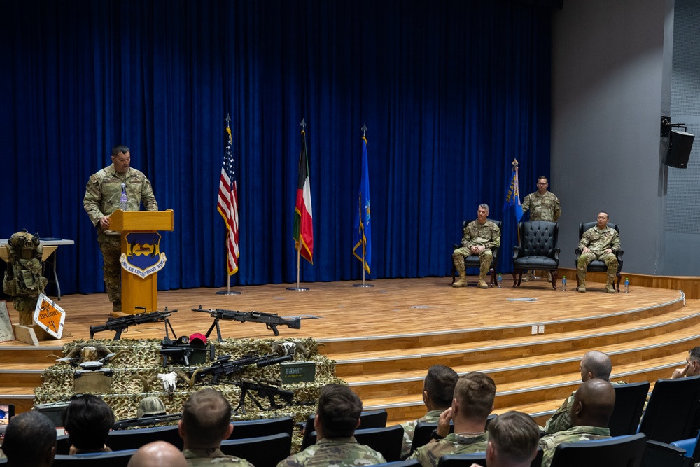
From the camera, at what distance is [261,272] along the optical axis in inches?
407

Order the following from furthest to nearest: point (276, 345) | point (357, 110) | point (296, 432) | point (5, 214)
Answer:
point (357, 110)
point (5, 214)
point (276, 345)
point (296, 432)

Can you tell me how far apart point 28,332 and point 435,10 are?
871cm

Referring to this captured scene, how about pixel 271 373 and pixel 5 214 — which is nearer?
pixel 271 373

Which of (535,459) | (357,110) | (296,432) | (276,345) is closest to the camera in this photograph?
(535,459)

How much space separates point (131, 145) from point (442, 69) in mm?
5437

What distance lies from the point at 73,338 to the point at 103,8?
4903 millimetres

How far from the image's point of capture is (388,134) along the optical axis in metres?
11.5

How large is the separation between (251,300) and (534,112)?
7.08 metres

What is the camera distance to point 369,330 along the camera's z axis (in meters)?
6.39

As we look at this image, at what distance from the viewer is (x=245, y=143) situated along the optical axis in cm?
1009

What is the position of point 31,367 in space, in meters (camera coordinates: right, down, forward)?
(-2.33, 0.98, 5.24)

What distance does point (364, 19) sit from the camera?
440 inches

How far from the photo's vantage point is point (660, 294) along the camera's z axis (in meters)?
10.2

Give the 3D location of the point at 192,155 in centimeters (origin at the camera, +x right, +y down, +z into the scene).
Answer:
(-212, -105, 966)

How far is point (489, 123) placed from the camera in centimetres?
1257

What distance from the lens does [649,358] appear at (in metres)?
7.43

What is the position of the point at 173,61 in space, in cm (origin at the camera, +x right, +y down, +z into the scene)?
(-233, -226, 943)

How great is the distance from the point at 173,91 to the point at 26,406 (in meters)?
5.47

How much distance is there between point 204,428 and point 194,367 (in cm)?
276

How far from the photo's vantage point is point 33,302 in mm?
5770

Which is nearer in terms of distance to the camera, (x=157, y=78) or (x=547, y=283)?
(x=157, y=78)

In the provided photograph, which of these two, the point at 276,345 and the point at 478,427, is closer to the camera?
the point at 478,427
